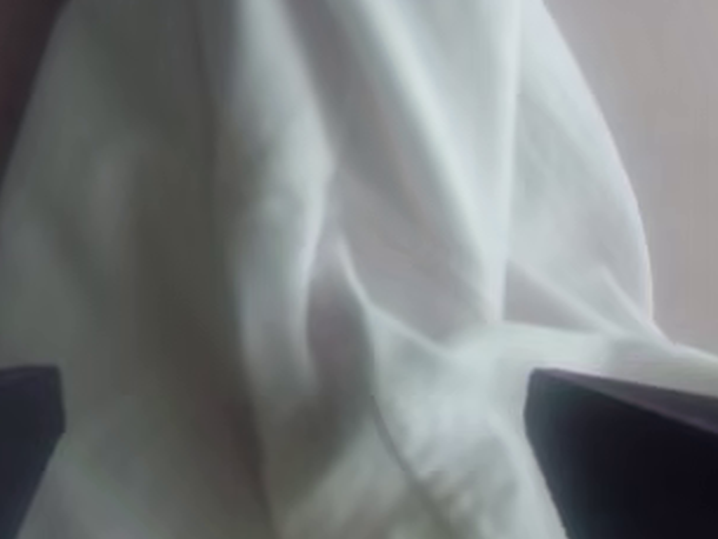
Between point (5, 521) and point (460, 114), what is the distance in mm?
97

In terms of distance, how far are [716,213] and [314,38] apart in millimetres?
187

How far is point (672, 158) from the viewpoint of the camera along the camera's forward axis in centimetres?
25.6

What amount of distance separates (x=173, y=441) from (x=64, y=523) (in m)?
0.031

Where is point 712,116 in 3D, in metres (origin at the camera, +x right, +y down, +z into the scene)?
(0.125, -0.051, 0.263)

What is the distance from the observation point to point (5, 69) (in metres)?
0.194

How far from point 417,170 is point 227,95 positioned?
0.112ft

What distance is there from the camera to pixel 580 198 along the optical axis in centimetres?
21.7

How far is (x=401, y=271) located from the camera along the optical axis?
139mm

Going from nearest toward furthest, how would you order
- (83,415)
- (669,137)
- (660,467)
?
1. (660,467)
2. (83,415)
3. (669,137)

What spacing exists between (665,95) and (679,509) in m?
0.211

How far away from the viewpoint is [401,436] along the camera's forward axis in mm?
128

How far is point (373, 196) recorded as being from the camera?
0.448 feet

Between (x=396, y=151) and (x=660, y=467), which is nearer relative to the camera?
(x=660, y=467)

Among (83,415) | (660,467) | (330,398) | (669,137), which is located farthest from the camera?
(669,137)

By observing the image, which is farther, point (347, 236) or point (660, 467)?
point (347, 236)

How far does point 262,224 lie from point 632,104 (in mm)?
169

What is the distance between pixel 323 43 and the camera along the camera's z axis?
0.131 metres

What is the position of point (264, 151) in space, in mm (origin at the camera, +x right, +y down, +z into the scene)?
(-15, -19, 129)

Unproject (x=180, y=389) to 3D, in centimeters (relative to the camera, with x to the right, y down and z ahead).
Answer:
(-3.8, 2.6, 16.8)

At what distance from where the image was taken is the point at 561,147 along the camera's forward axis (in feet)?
0.695

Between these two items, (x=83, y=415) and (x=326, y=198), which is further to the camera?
(x=83, y=415)

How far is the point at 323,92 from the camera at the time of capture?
0.132 meters
